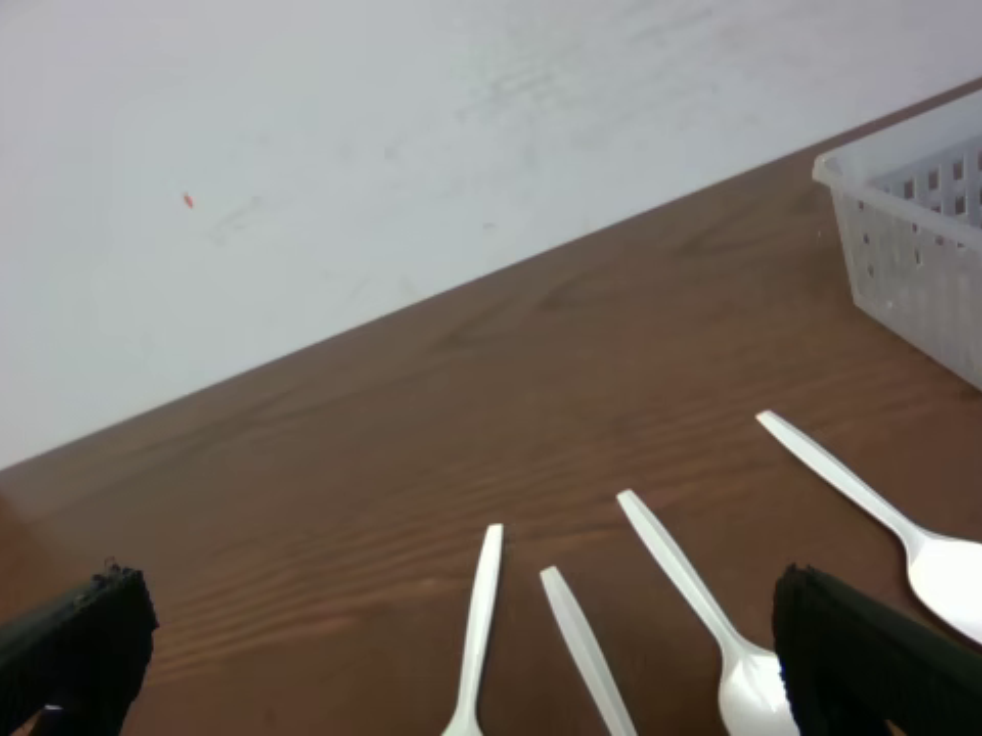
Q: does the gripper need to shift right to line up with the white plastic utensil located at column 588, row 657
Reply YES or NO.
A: YES.
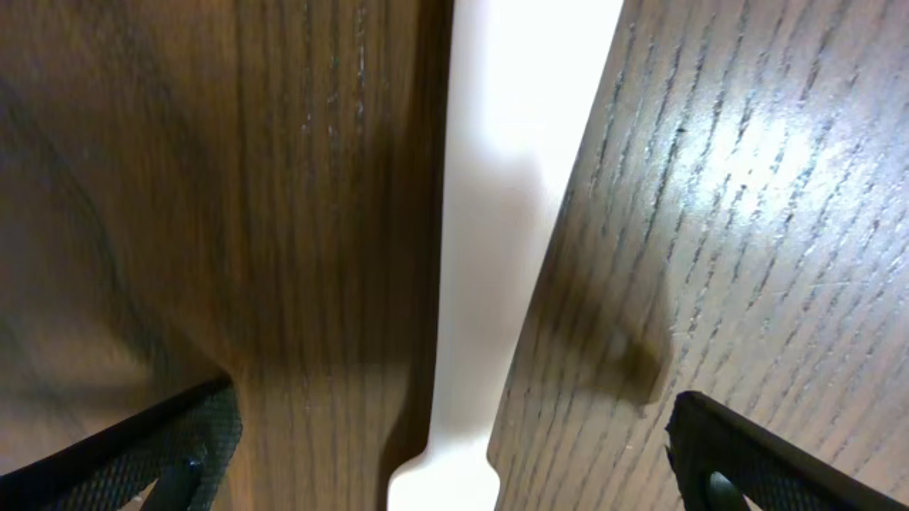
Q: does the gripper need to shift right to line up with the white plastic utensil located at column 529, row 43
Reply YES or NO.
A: YES.
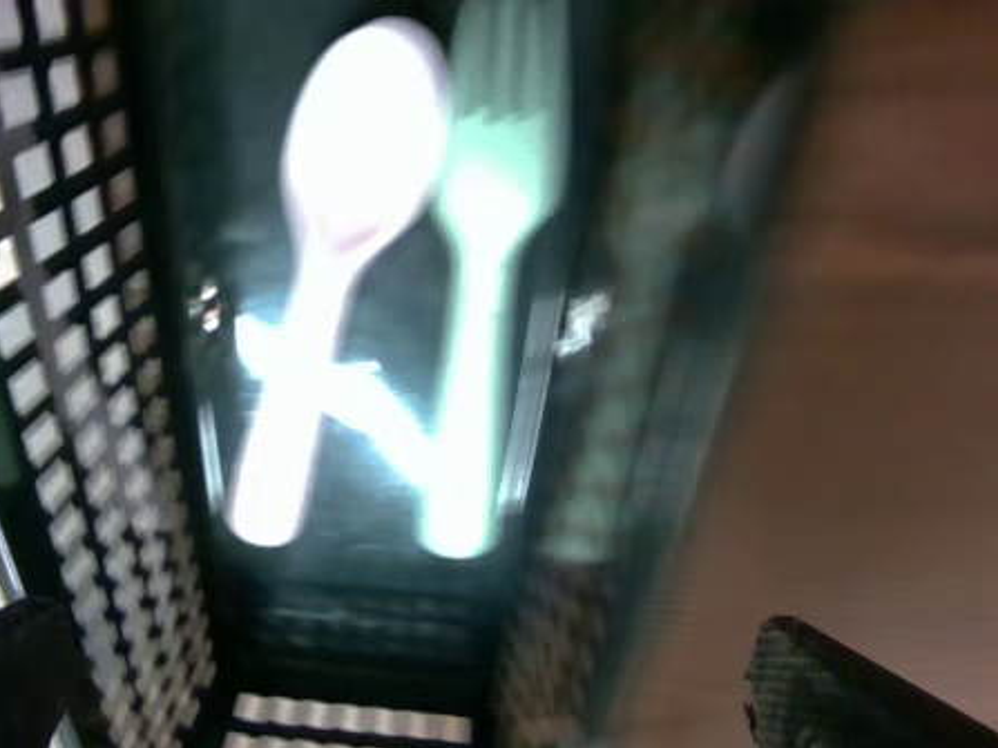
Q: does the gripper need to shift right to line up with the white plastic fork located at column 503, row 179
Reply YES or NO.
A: YES.
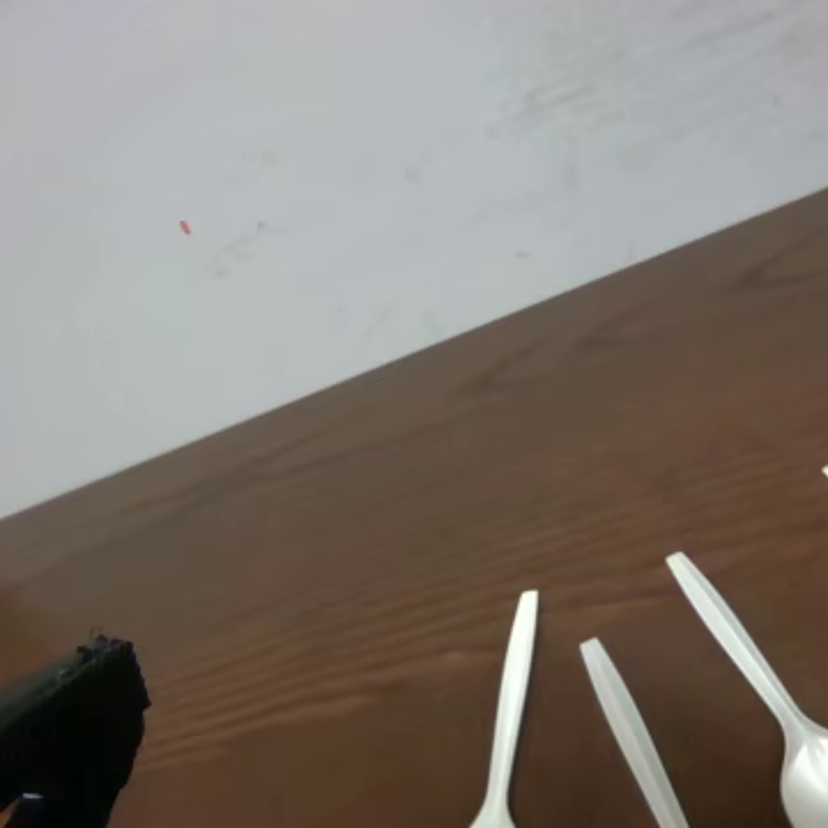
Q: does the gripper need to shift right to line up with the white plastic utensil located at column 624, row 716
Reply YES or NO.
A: YES.
